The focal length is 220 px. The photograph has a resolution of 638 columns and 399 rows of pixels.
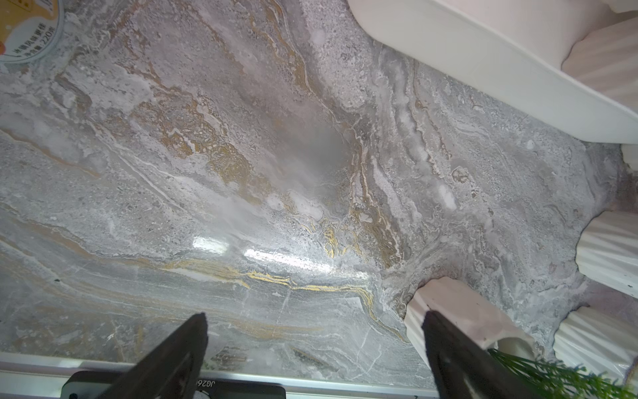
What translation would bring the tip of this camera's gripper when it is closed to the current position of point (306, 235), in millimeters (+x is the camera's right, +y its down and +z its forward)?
(-10, -14, 124)

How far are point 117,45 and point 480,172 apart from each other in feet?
1.131

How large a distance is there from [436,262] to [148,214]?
11.54 inches

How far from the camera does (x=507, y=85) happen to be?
0.618ft

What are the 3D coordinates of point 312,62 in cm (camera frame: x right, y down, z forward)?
(-0.3, -10.7, 19.1)

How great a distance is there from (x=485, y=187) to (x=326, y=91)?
0.205 meters

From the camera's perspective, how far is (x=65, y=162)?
0.554 ft

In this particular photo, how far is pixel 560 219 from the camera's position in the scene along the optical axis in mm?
283

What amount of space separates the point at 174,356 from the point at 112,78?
0.191m

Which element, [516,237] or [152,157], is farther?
[516,237]

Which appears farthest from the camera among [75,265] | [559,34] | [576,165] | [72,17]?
[576,165]

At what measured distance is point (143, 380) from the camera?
6.2 cm

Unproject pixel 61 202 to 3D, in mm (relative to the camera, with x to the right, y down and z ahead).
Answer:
(-198, 5, 173)

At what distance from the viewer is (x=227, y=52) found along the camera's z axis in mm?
177

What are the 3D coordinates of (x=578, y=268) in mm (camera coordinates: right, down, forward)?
(361, 93, 307)

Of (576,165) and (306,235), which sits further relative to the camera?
(576,165)

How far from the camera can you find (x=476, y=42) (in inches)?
5.85

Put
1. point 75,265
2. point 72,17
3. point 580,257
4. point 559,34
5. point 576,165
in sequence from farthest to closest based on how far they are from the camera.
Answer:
1. point 580,257
2. point 576,165
3. point 559,34
4. point 75,265
5. point 72,17

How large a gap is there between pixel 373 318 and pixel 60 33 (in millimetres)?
352

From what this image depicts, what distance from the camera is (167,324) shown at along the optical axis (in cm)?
20.7

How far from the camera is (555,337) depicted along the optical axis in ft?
1.060

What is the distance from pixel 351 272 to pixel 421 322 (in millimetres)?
87

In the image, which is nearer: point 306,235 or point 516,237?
point 306,235

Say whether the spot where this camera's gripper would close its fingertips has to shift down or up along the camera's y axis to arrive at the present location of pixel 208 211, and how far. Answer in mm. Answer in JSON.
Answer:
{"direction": "up", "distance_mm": 37}

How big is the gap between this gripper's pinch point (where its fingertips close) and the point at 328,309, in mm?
158

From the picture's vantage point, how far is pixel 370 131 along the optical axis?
8.36 inches

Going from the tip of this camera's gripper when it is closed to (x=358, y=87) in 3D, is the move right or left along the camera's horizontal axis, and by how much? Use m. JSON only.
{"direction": "right", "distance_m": 0.037}
